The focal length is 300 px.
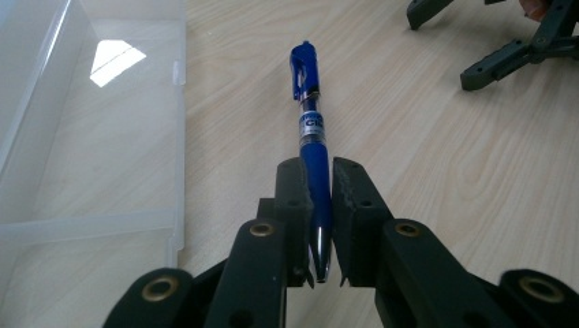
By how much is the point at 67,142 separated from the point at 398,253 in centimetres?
17.4

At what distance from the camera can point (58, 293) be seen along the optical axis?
121mm

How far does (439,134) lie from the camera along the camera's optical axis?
197mm

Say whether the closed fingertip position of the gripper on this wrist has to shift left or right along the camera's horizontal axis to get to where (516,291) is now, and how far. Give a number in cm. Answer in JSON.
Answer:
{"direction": "right", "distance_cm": 3.2}

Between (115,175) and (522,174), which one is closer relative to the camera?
(115,175)

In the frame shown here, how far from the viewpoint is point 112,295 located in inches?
4.84

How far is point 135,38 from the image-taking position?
0.684ft

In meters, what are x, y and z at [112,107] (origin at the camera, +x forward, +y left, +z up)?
(0.174, 0.105, 0.034)

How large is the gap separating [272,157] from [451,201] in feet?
0.347

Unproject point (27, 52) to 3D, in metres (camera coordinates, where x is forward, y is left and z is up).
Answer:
(0.169, 0.150, 0.064)

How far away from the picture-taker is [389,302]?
0.070 metres

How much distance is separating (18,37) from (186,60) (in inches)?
3.54

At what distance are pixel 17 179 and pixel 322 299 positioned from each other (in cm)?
15.7

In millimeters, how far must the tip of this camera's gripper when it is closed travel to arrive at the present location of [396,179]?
80

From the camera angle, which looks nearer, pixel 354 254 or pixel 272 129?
pixel 354 254

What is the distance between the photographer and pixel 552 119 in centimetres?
22.1

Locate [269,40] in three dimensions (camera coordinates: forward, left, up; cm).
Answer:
(22.8, 1.5, 9.6)

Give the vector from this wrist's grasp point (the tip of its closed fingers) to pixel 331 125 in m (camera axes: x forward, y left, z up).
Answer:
(0.076, -0.017, 0.032)

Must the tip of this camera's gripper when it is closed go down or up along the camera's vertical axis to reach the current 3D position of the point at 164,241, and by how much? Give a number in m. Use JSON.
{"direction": "down", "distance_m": 0.028}

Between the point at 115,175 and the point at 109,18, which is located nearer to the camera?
the point at 115,175

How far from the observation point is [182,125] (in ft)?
0.571

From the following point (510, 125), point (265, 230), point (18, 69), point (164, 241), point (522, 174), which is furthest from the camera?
point (510, 125)

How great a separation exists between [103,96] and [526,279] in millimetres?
209

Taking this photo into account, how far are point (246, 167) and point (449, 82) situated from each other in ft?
0.574

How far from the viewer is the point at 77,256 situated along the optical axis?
0.423 feet

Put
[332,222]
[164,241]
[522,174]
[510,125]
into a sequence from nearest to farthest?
[332,222], [164,241], [522,174], [510,125]

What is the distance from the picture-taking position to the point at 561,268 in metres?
0.156
